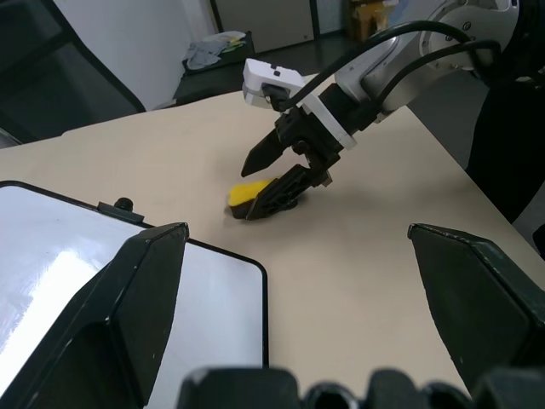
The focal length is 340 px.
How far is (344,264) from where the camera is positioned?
0.28 m

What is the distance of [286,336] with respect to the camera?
23.7 centimetres

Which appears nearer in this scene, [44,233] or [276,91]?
[44,233]

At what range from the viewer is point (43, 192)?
228 mm

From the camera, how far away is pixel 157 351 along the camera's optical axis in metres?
0.08

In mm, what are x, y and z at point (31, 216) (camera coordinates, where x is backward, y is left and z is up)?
(-212, 154, -6)

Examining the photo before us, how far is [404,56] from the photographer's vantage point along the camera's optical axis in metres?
0.25

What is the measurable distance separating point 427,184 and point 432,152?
2.24 inches

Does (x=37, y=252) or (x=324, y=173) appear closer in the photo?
(x=37, y=252)

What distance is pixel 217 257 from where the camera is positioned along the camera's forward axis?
26.3 centimetres

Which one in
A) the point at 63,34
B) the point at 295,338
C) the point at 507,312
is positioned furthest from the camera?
the point at 63,34

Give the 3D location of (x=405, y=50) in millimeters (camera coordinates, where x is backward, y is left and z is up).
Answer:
(-243, -97, 114)

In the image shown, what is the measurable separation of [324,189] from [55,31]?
2.836ft

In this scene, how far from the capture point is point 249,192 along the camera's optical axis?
336 mm

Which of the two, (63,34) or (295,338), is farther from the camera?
(63,34)

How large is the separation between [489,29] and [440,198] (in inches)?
5.59

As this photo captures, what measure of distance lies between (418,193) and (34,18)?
3.099 ft

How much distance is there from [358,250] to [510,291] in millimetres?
224

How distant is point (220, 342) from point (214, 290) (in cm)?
3.9

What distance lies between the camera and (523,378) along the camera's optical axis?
1.98 inches

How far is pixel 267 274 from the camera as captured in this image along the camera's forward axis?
0.28 metres

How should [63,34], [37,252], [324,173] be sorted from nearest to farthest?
[37,252] → [324,173] → [63,34]

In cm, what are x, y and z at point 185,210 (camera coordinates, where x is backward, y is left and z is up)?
(-36.7, 9.5, -0.5)
